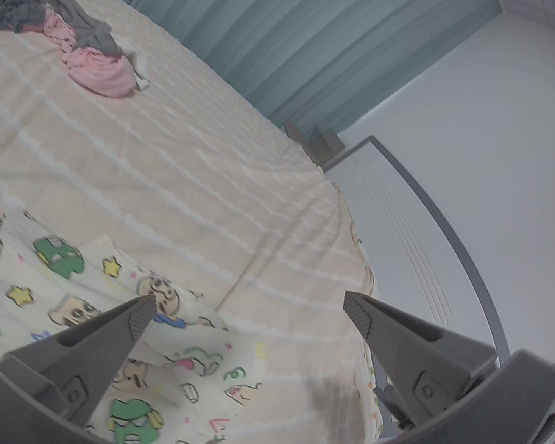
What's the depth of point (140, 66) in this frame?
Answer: It's about 29.9 cm away.
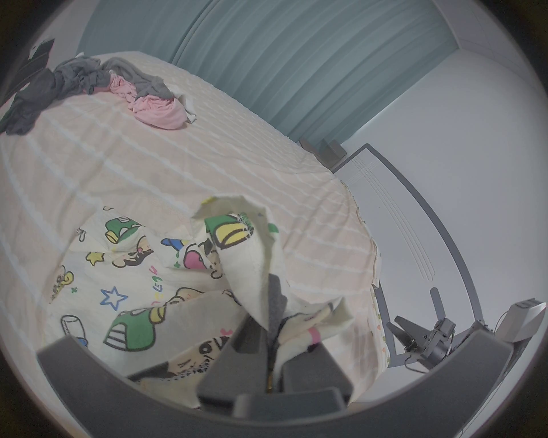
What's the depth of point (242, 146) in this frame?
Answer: It's about 49.8 cm away.
